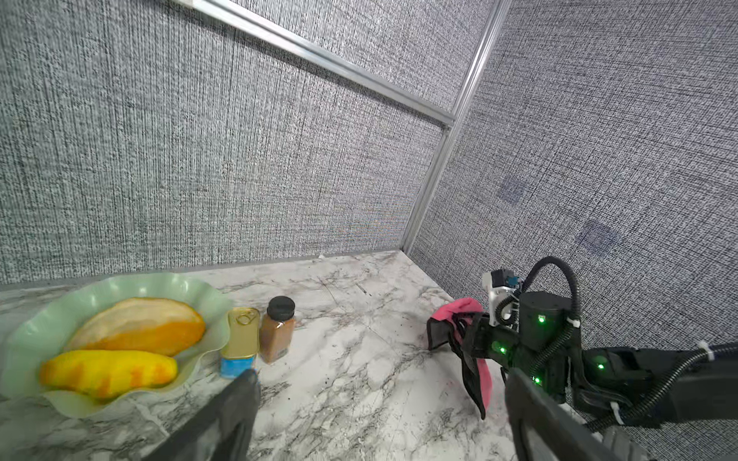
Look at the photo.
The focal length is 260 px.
what depth is the tin can at pixel (242, 331) at
(Unit: mm)
around 422 millimeters
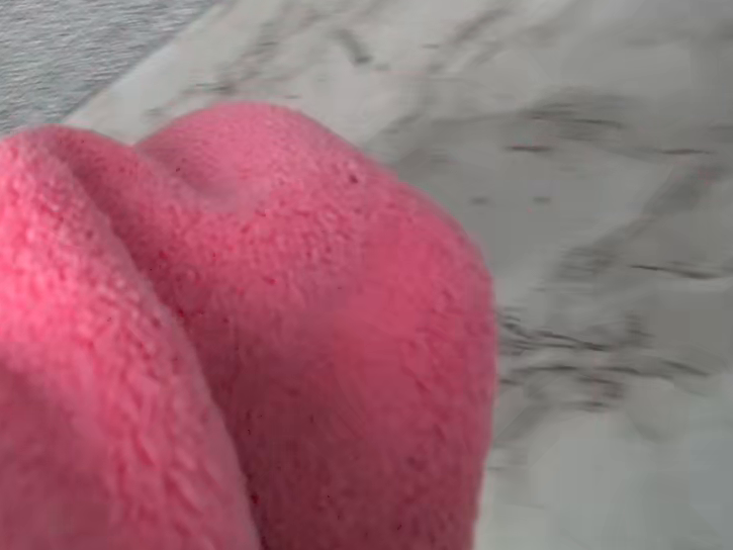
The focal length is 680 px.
what depth is the spot at (168, 48) at
(Unit: mm)
around 572 millimeters
